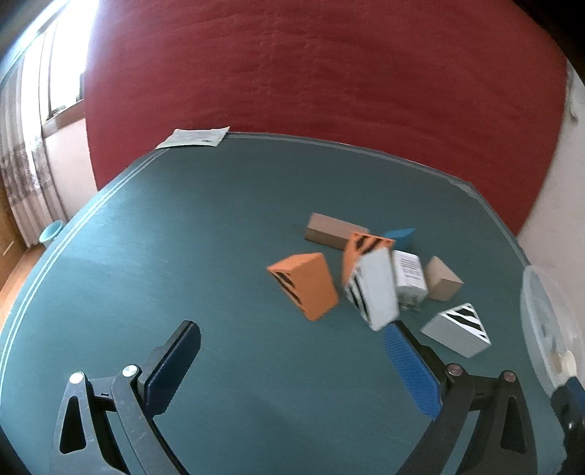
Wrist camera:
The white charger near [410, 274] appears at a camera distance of 16.3 cm.
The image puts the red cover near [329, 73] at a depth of 38.4 cm.
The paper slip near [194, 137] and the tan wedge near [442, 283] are 49.2 cm apart.
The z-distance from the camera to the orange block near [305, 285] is 15.4 cm.
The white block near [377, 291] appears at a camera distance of 15.1 cm.
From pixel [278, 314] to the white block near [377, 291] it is 7.2 cm.
